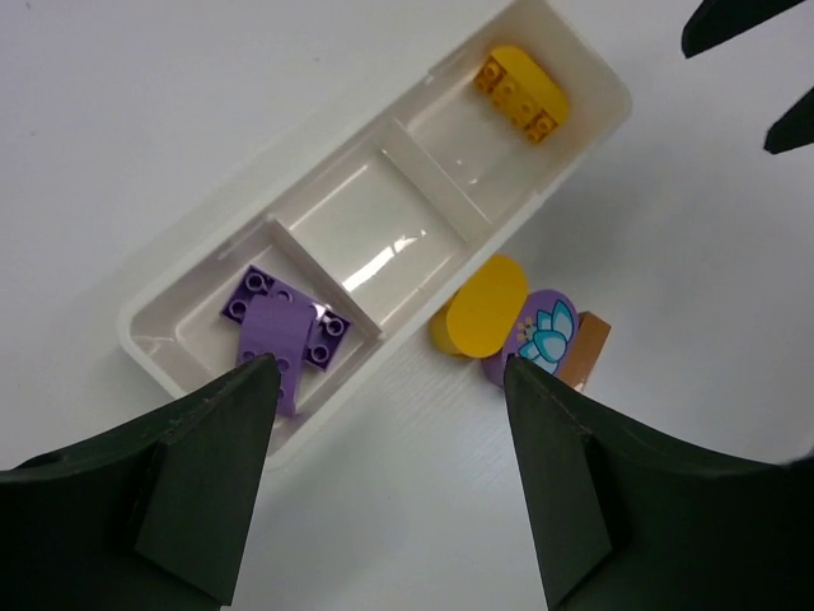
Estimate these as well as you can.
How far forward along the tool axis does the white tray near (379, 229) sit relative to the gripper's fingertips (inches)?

5.9 inches

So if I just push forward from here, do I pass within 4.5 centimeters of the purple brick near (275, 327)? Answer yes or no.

no

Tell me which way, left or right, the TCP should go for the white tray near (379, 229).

left

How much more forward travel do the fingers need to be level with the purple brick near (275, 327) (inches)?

2.6 inches

